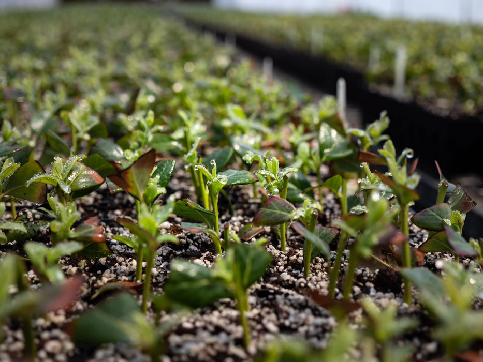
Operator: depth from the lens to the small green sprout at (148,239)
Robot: 34.7 cm
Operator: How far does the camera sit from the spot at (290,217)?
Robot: 37.6 cm
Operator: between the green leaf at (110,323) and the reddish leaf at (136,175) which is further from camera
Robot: The reddish leaf
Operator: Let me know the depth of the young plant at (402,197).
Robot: 34.8 cm
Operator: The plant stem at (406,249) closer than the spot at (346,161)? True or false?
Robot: True
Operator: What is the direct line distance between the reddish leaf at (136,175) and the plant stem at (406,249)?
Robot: 14.4 cm
